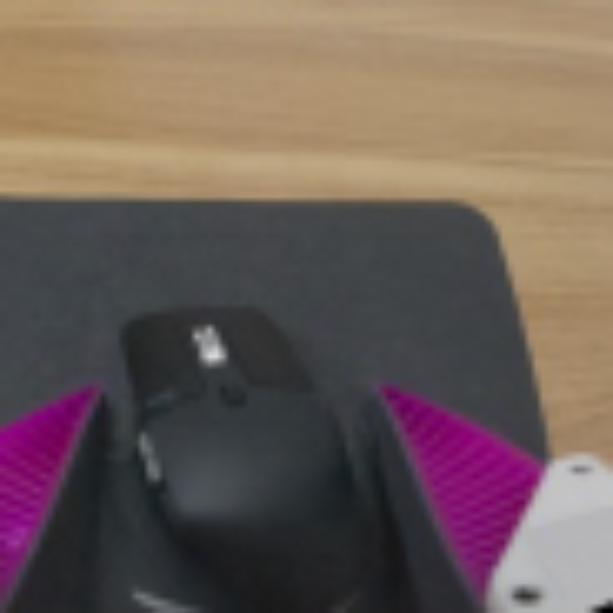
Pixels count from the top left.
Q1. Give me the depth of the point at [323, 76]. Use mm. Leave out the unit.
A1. 316

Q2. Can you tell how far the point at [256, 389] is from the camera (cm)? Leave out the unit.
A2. 17.5

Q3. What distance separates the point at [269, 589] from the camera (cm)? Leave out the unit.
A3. 15.6

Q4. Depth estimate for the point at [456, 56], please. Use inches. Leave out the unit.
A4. 13.3

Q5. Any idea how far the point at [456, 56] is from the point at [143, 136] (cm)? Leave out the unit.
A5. 20.4

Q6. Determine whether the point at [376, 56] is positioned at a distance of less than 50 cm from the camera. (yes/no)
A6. Yes

